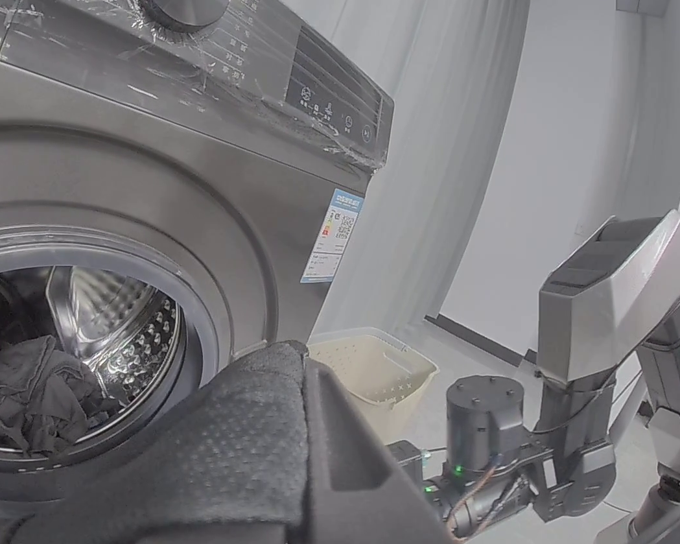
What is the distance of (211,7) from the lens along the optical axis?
5.80 inches

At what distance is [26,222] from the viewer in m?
0.15

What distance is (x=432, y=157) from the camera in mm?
1480

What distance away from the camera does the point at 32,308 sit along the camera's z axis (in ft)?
1.28

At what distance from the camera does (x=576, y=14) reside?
179.2 centimetres

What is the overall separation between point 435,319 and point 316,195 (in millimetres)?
2404

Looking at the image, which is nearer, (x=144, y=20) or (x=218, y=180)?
(x=144, y=20)

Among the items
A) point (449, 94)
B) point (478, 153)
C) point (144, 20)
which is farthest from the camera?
point (478, 153)

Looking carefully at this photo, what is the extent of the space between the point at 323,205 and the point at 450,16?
4.493 feet

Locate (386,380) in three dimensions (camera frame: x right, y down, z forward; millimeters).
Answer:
(144, 335, 1049)

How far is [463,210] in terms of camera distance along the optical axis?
209.3cm

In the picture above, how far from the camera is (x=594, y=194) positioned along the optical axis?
1970 mm

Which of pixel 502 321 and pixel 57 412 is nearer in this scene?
pixel 57 412

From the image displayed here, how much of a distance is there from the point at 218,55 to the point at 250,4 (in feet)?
0.17

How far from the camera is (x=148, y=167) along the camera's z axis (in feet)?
0.62

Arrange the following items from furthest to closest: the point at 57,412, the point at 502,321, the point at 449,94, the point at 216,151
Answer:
the point at 502,321, the point at 449,94, the point at 57,412, the point at 216,151

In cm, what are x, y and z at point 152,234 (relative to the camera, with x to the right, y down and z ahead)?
(-13.7, -2.3, 22.1)

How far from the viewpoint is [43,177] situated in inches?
5.67

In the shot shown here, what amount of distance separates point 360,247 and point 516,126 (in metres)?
1.73

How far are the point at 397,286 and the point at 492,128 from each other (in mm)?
1226

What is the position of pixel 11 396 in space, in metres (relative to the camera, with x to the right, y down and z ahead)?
(-0.377, 0.179, 0.290)

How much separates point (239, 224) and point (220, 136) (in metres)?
0.08

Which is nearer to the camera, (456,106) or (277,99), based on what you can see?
(277,99)
